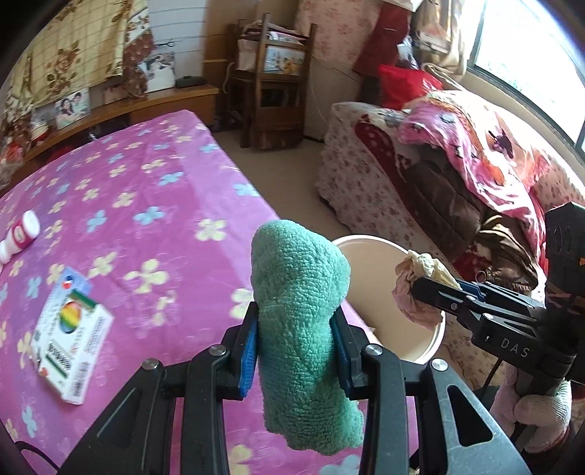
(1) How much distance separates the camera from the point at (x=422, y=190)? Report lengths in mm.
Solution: 523 mm
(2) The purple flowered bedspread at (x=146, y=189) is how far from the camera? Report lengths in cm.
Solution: 28.8 cm
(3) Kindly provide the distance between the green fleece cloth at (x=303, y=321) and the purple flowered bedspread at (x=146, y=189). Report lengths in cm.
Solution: 32.9 cm
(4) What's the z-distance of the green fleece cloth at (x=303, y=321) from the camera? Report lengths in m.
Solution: 0.090 m
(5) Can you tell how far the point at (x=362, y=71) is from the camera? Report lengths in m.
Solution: 1.056 m
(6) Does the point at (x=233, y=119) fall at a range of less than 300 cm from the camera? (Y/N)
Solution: Y
